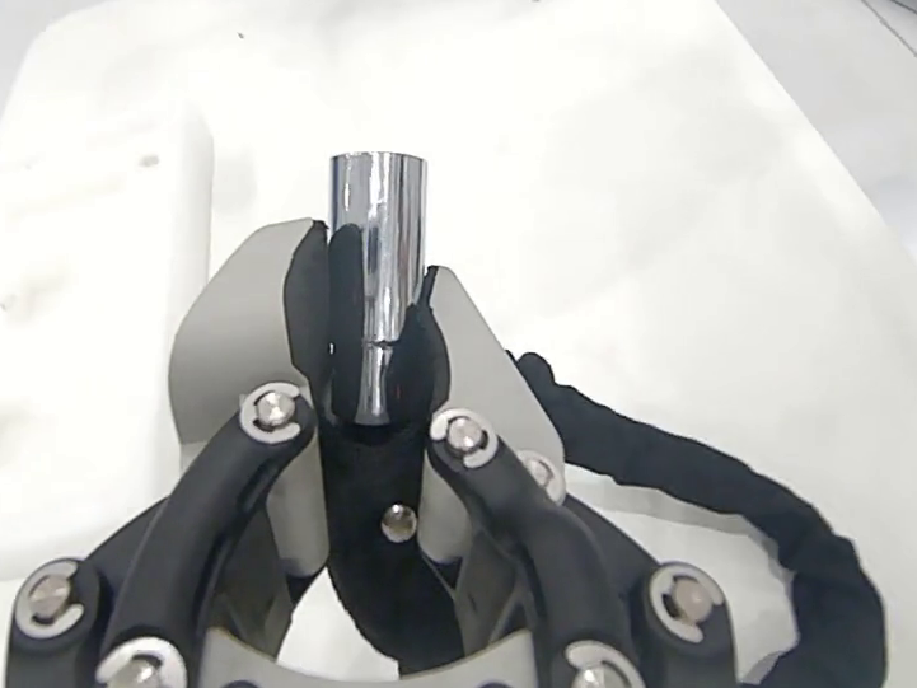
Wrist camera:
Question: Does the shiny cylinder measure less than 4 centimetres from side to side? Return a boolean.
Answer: true

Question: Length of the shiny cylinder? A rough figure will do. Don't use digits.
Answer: five centimetres

